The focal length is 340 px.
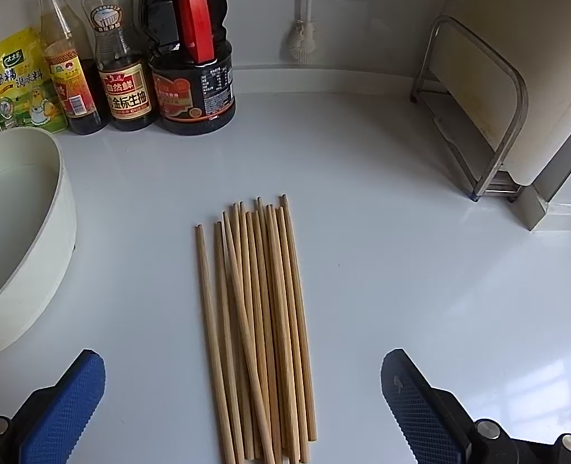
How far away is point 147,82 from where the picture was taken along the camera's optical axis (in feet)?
1.262

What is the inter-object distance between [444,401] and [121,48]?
437 millimetres

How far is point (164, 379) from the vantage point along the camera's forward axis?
0.244 metres

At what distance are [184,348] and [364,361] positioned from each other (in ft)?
0.496

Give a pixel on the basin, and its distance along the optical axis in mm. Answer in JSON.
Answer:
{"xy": [18, 154], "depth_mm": 336}

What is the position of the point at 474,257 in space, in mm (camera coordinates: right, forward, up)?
(211, 339, -23)

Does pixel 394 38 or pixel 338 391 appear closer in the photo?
pixel 338 391

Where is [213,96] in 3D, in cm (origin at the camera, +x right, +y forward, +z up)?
(-8.2, 38.3, 16.4)

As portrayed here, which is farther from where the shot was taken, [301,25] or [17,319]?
[301,25]

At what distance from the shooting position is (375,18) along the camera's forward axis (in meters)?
0.408

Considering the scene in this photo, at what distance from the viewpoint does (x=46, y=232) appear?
22.9 centimetres

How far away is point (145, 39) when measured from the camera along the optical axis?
34.9cm

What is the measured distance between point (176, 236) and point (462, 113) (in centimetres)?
45.5

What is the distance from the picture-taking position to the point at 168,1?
28.3cm

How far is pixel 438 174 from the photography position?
0.410 metres

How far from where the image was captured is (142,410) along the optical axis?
0.744 feet

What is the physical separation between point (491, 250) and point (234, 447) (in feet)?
1.103

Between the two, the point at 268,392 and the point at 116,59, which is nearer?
the point at 268,392
